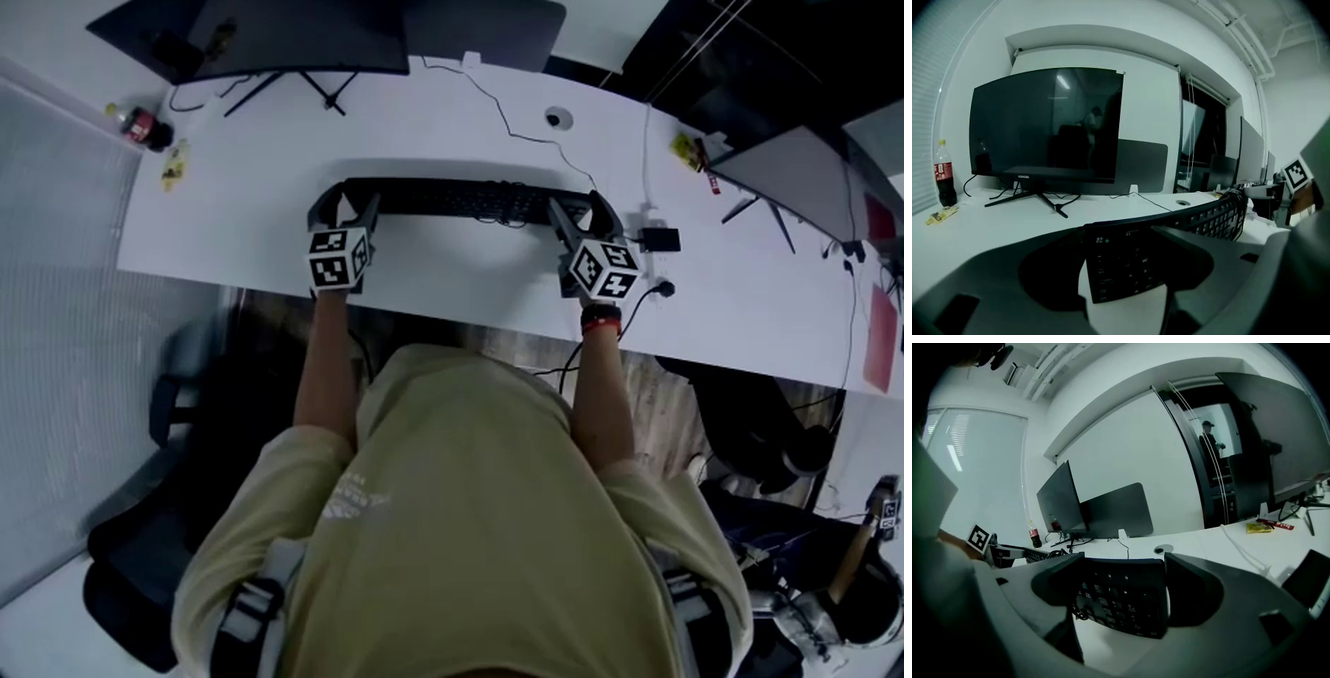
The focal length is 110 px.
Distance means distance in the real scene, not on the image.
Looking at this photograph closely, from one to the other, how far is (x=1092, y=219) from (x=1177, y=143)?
777mm

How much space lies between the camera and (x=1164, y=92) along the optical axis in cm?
70.8

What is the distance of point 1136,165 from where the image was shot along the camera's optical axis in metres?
0.491

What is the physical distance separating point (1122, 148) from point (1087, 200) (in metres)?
0.261

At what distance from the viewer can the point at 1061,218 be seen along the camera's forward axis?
285 millimetres

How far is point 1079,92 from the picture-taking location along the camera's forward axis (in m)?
0.289

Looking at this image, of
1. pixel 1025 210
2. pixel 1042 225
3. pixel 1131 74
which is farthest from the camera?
pixel 1131 74

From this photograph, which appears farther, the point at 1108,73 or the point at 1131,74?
the point at 1131,74

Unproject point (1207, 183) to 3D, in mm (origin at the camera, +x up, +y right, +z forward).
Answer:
(-103, 565, 616)

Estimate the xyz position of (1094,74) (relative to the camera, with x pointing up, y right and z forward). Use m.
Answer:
(0.291, -0.078, 0.284)

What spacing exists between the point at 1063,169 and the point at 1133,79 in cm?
72.9

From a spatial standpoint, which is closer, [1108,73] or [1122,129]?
[1108,73]

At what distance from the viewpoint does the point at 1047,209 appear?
12.41 inches

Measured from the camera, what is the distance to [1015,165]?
0.967 ft

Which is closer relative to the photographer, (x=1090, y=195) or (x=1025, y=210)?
(x=1025, y=210)

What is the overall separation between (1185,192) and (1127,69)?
1.153 m

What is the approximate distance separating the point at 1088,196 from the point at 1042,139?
0.958ft

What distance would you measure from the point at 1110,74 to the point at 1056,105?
19.2 cm

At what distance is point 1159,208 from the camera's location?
0.405 meters

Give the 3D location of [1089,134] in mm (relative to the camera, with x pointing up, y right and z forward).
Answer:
(101, -95, 321)

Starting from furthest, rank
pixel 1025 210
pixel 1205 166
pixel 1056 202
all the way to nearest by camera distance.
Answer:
pixel 1205 166 → pixel 1056 202 → pixel 1025 210

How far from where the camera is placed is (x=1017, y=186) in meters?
0.346

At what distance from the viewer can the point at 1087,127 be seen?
316 mm
